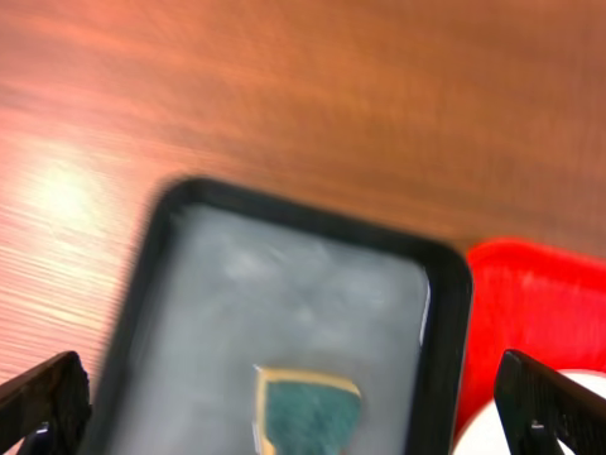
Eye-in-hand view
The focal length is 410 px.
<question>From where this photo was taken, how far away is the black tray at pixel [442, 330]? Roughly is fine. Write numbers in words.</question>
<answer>twenty-five centimetres</answer>
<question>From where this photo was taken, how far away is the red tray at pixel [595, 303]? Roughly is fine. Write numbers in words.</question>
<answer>twenty-eight centimetres</answer>
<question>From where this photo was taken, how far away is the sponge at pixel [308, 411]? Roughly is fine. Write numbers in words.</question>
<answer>twenty-five centimetres</answer>
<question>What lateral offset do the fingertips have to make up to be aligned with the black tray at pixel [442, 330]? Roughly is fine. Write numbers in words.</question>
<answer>nine centimetres to the right</answer>
